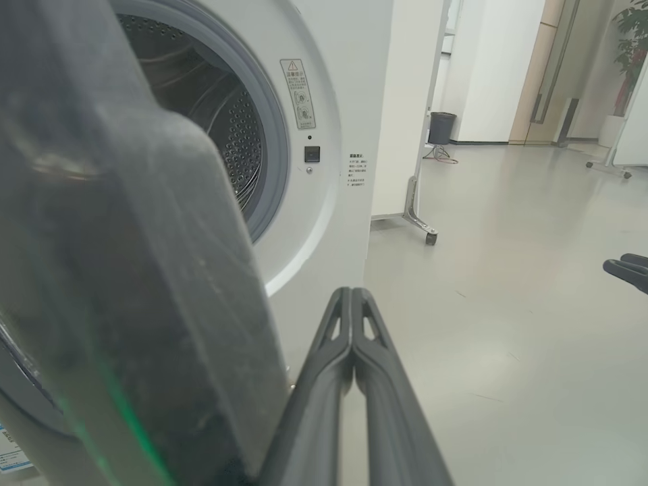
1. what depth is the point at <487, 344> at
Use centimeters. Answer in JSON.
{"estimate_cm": 78.5}
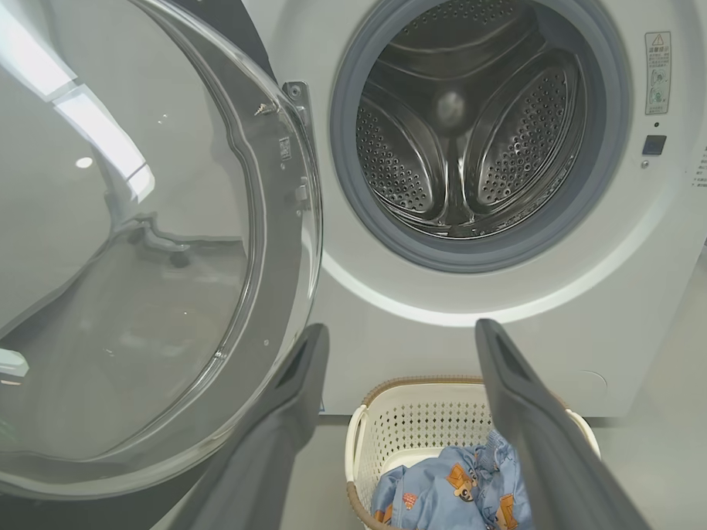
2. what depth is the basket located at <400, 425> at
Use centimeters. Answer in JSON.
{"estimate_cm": 55.0}
